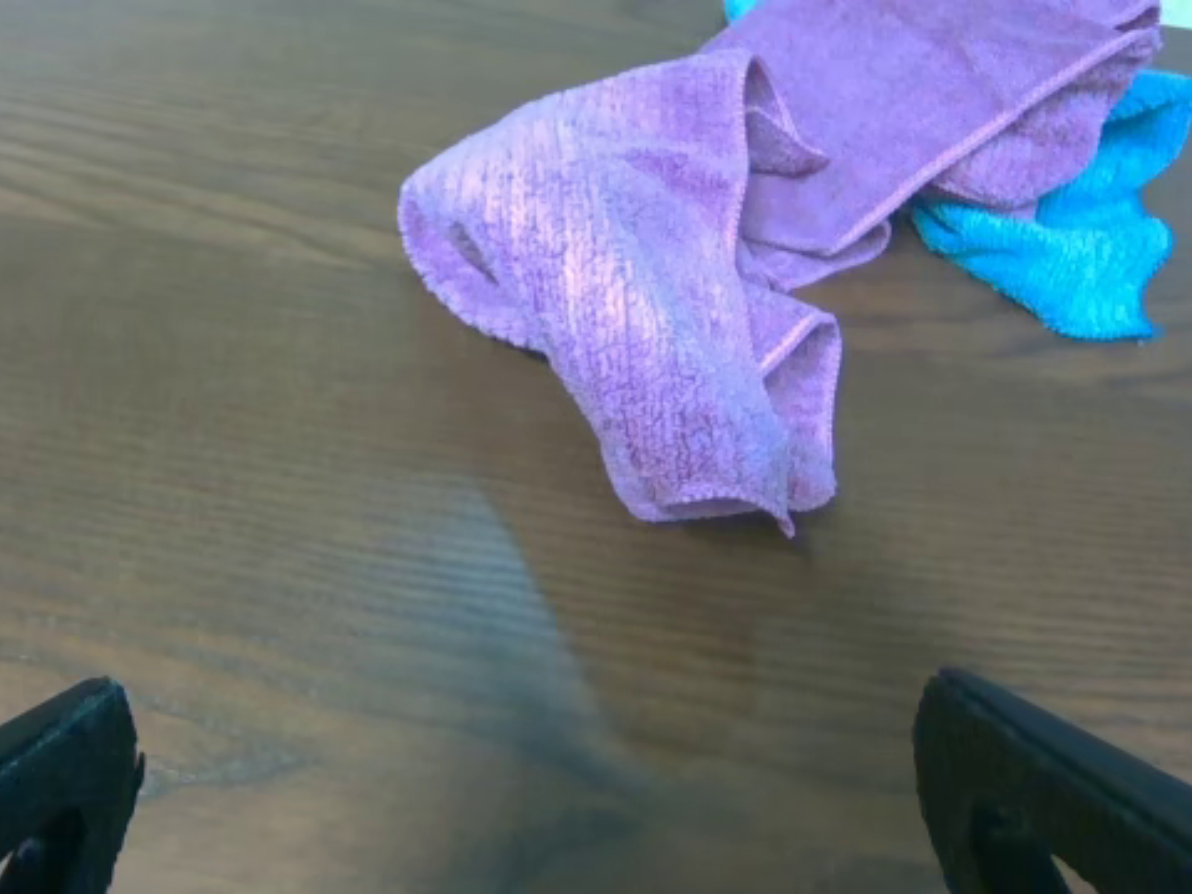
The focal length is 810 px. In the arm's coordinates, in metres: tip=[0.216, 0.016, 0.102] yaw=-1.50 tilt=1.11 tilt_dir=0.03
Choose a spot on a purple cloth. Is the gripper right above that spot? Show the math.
Purple cloth: pixel (619, 224)
Spot straight below the gripper: below the picture
Error right in the picture ≈ 0.039 m
Error up in the picture ≈ 0.182 m
Picture right, in the arm's axes = (cos(yaw), sin(yaw)) = (cos(-1.50), sin(-1.50)) = (0.071, -0.997)
Picture up, in the arm's axes = (-sin(yaw), cos(yaw)) = (0.997, 0.071)
Move = error right * picture right + error up * picture up = 0.039 * (0.071, -0.997) + 0.182 * (0.997, 0.071) = (0.184, -0.026) m
Goal = tip + move = (0.216, 0.016) + (0.184, -0.026) = (0.400, -0.010) m
Length of the move = sqrt(0.184^2 + (-0.026)^2) = 0.186 m
Lined up (within 0.02 m)? 0.186 >= 0.02, so no
